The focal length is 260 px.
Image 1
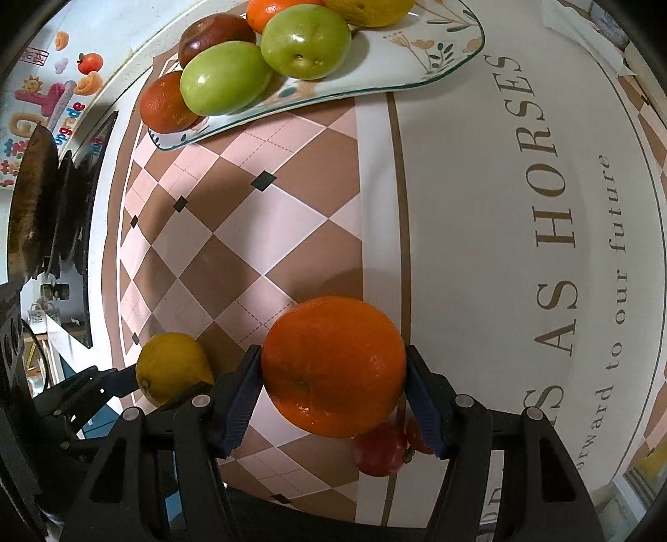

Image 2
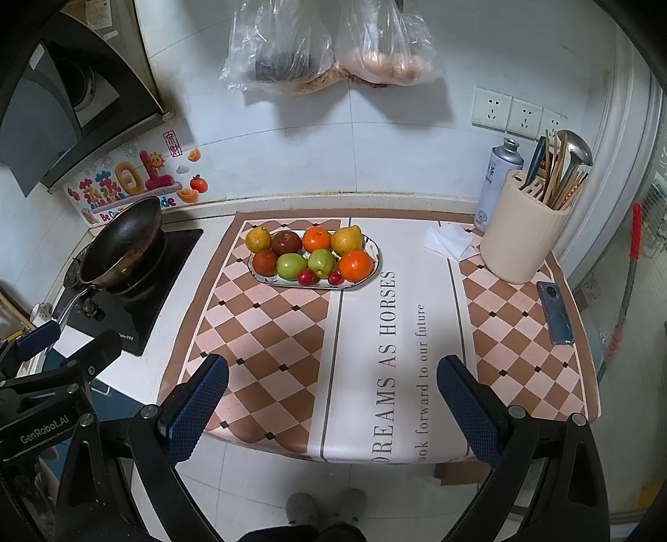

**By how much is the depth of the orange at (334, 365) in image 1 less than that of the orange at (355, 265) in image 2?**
37.7 centimetres

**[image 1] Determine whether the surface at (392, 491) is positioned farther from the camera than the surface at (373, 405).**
yes

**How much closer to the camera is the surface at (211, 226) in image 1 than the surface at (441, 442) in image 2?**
14.5 centimetres

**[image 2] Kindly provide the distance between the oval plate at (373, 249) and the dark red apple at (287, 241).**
17.8 centimetres

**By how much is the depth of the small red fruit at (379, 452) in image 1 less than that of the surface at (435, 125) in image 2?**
33.8 centimetres

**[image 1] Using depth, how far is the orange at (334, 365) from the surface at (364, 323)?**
1.9 centimetres

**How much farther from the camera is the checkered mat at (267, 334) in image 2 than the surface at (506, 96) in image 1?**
35.8 centimetres

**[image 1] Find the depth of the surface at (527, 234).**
10.4 centimetres

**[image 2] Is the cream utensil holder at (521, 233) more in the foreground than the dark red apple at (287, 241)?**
yes

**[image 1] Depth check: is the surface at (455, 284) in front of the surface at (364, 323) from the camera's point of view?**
no

